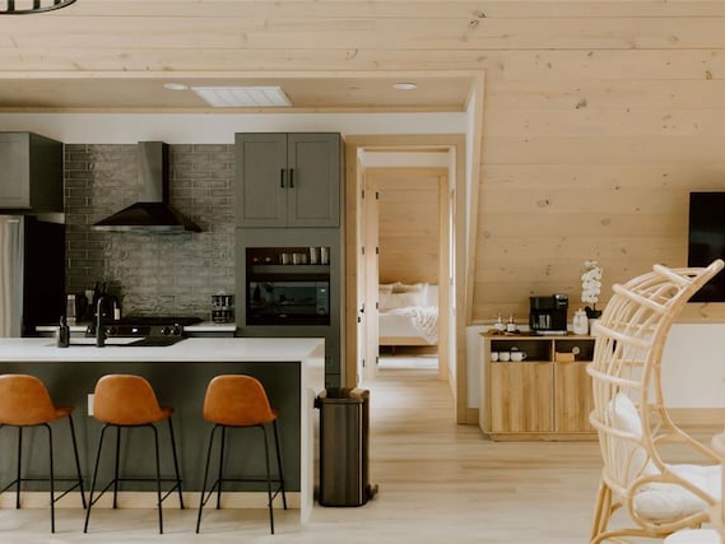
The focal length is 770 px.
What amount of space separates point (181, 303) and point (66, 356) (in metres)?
2.64

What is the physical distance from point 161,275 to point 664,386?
4311mm

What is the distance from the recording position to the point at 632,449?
8.13 ft

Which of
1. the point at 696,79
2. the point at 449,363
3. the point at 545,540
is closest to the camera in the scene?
the point at 545,540

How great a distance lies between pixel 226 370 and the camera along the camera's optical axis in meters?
4.32

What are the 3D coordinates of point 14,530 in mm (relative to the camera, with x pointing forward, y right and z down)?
(3992, -1806, 1343)

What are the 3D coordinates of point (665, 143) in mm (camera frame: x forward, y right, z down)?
(5332, 2086, -886)

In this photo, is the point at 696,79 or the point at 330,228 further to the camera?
the point at 330,228

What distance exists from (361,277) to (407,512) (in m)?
3.81

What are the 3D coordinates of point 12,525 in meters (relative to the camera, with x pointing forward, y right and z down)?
(4.06, -1.85, 1.34)

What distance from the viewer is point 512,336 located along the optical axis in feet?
19.4

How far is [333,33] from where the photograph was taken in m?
4.62

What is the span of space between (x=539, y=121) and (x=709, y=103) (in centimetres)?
109

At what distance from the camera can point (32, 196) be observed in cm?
609

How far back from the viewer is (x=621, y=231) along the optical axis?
5866 mm

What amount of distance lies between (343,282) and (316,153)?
1.07 meters

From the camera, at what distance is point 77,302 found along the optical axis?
6.46m

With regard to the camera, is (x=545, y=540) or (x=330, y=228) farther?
(x=330, y=228)

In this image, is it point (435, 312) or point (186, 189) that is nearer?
point (186, 189)

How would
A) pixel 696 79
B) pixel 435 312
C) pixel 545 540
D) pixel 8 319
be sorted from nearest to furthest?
pixel 545 540 → pixel 696 79 → pixel 8 319 → pixel 435 312

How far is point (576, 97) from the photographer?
5060mm

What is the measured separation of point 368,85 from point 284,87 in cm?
60

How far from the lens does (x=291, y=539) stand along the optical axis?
3878 mm
